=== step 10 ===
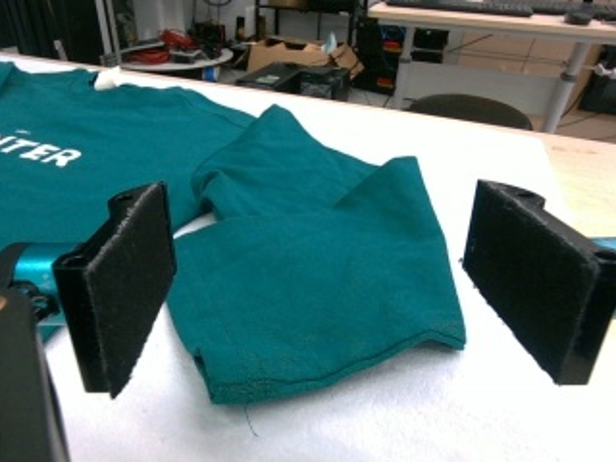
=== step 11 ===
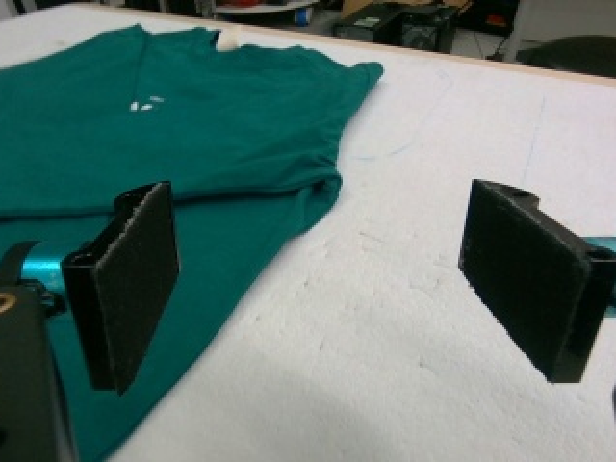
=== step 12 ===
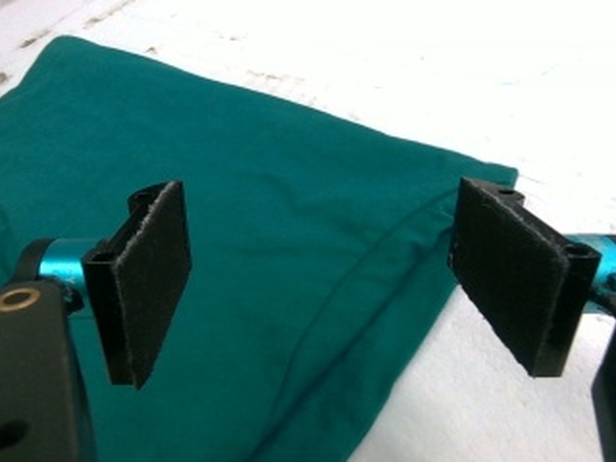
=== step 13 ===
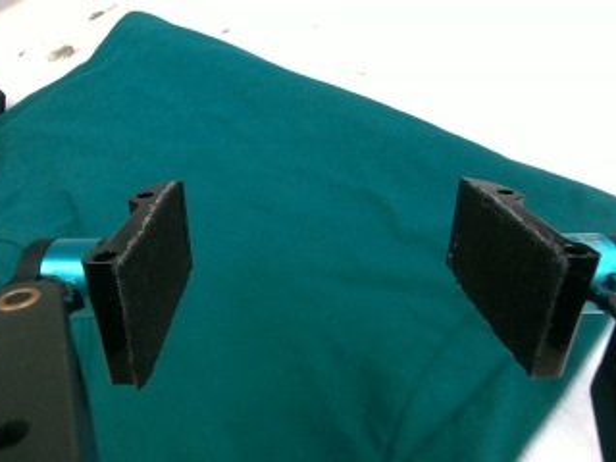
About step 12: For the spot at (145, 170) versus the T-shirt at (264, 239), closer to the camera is the T-shirt at (264, 239).
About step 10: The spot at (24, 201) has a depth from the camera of 0.23 m.
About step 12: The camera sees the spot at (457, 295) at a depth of 0.17 m.
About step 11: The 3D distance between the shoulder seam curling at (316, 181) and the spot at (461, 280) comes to 0.09 m.
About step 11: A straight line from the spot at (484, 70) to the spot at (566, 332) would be 0.35 m long.
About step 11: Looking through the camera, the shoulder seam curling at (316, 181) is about 0.23 m away.
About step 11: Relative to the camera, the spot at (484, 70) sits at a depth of 0.38 m.
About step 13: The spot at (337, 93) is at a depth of 0.25 m.
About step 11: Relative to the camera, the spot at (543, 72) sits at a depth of 0.38 m.
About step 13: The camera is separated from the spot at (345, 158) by 0.21 m.
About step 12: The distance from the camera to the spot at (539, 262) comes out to 0.08 m.
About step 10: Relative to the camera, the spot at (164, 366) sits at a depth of 0.15 m.
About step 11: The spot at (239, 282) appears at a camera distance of 0.19 m.
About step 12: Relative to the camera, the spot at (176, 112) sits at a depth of 0.27 m.
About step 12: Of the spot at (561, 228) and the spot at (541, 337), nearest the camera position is the spot at (541, 337).
